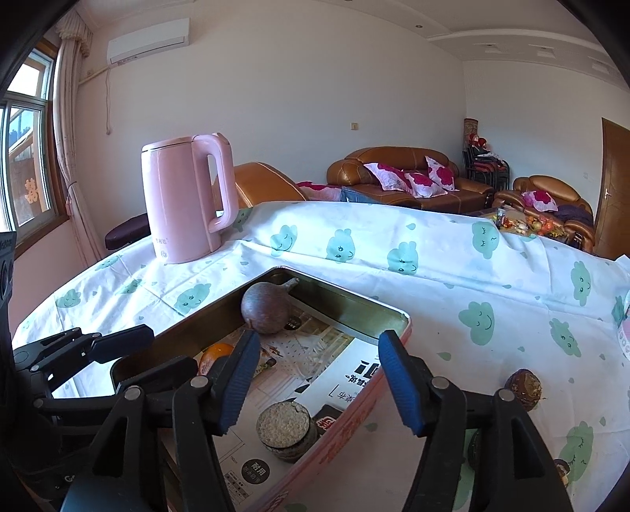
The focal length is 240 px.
Q: need width of the purple passion fruit at column 266, row 309
Use a full sentence.
A: Edge to edge, the purple passion fruit at column 266, row 309 spans 0.05 m.
Q: Please tell me whether the round brown cake-like puck at column 286, row 431 or the purple passion fruit at column 266, row 309 is farther from the camera. Use a full sentence.
A: Ranking the round brown cake-like puck at column 286, row 431 and the purple passion fruit at column 266, row 309 by depth, the farther comes out as the purple passion fruit.
Q: Please compare the pink kettle at column 185, row 201 and the paper-lined metal tin at column 351, row 307 and say which is nearer to the camera. Use a full sentence.
A: Depth-wise, of the pink kettle at column 185, row 201 and the paper-lined metal tin at column 351, row 307, the nearer is the paper-lined metal tin.
